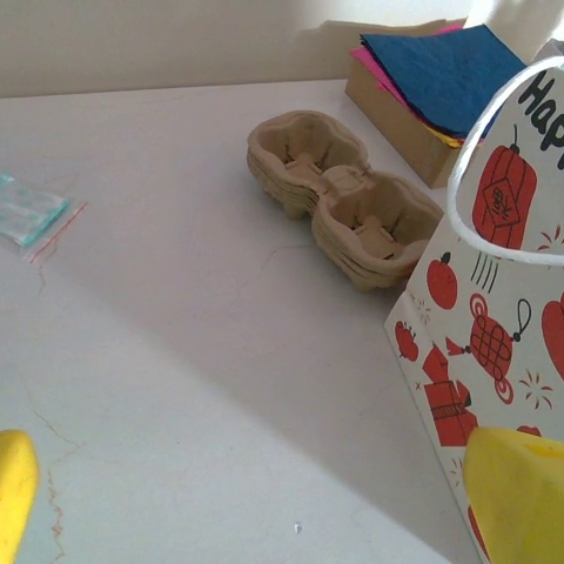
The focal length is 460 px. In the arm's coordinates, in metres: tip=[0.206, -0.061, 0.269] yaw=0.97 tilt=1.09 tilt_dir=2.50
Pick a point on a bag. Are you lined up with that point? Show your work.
Bag: pixel (535, 295)
Going straight down, the gripper lands: below the image
Offset right in the image ≈ 0.152 m
Offset up in the image ≈ 0.103 m
Image right, in the arm's axes = (cos(yaw), sin(yaw)) = (cos(0.97), sin(0.97)) = (0.565, 0.825)
Image up, in the arm's axes = (-sin(yaw), cos(yaw)) = (-0.825, 0.565)
Move = offset right * image right + offset up * image up = 0.152 * (0.565, 0.825) + 0.103 * (-0.825, 0.565) = (0.001, 0.184) m
Target = tip + move = (0.206, -0.061) + (0.001, 0.184) = (0.207, 0.123) m
Length of the move = sqrt(0.001^2 + 0.184^2) = 0.184 m
Lined up (within 0.02 m)? 0.184 >= 0.02, so no
